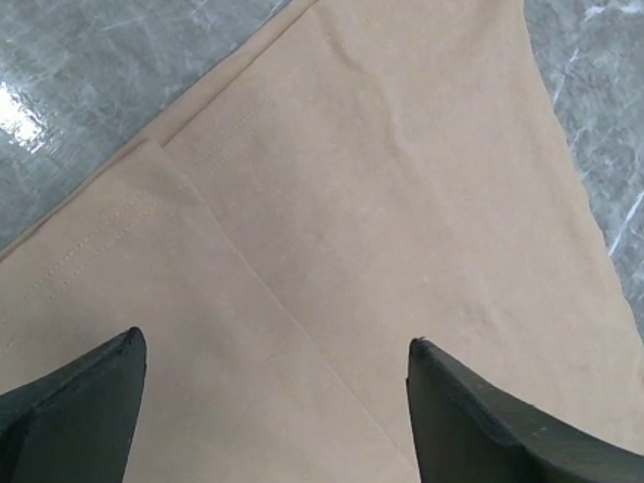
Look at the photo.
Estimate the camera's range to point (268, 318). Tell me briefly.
The distance between the lens and point (268, 318) is 26.8 centimetres.
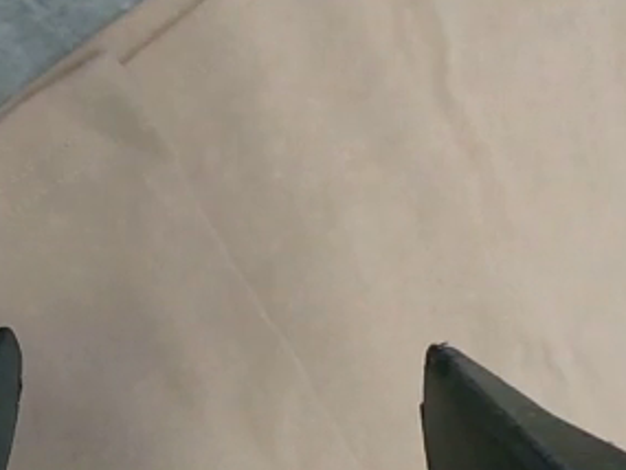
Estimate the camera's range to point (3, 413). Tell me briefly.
The distance between the lens and point (3, 413) is 13.6 centimetres.
